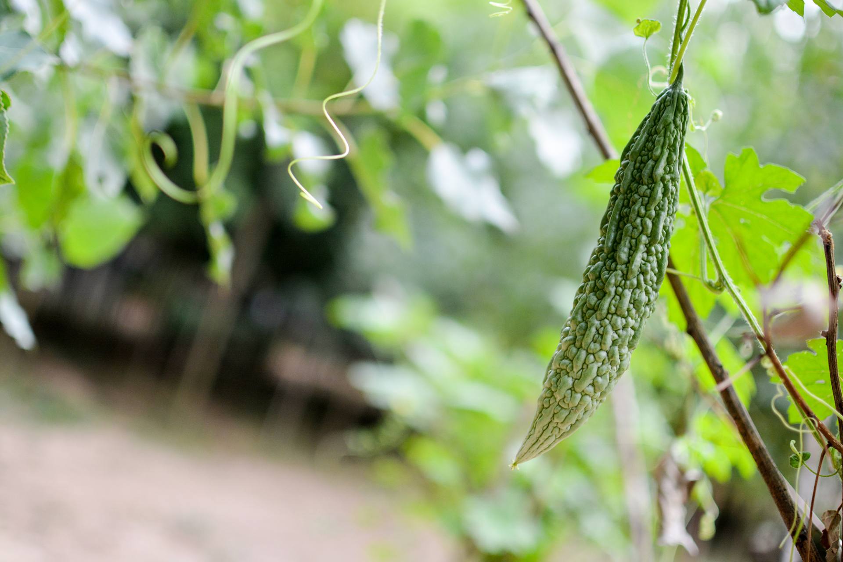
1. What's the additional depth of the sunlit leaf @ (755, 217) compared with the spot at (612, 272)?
78 mm
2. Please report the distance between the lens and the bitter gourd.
378 mm
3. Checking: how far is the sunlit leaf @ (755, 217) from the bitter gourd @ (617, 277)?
125 mm
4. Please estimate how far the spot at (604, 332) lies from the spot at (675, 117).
100 mm
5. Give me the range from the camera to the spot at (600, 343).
376 mm
